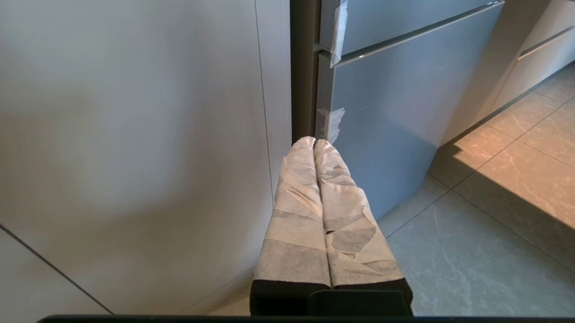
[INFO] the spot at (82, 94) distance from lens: 404 millimeters.
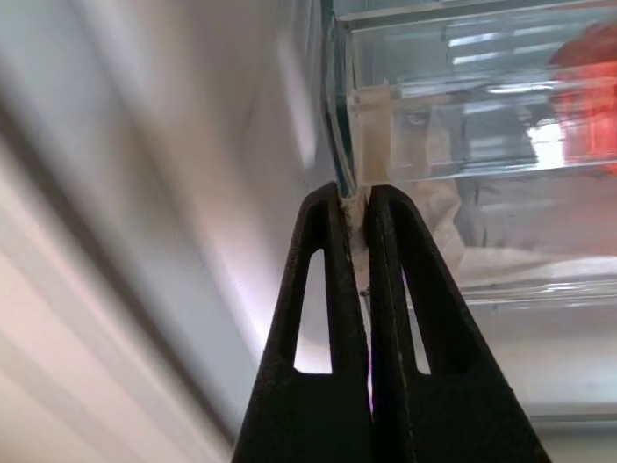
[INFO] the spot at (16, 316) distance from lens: 242 millimeters.
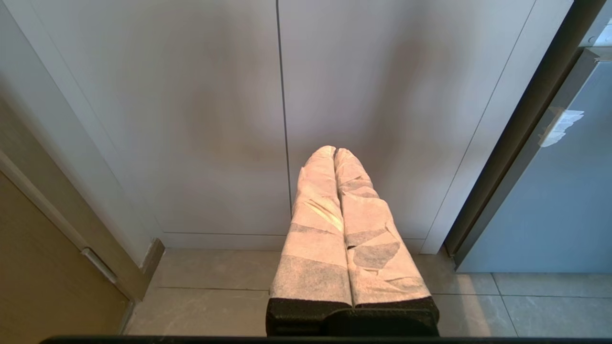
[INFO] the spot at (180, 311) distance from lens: 1007 millimeters.
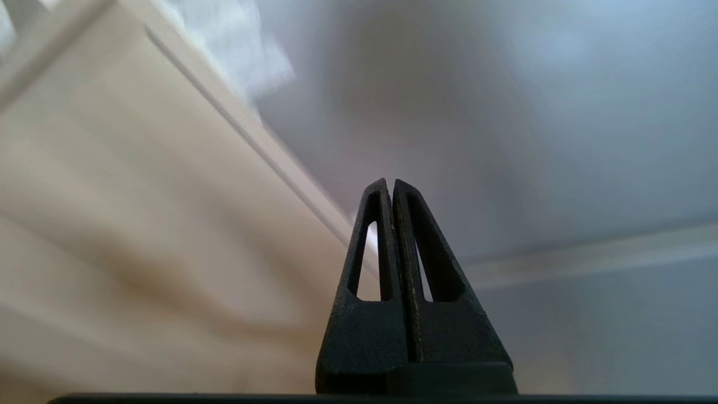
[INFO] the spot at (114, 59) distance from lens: 312 millimeters.
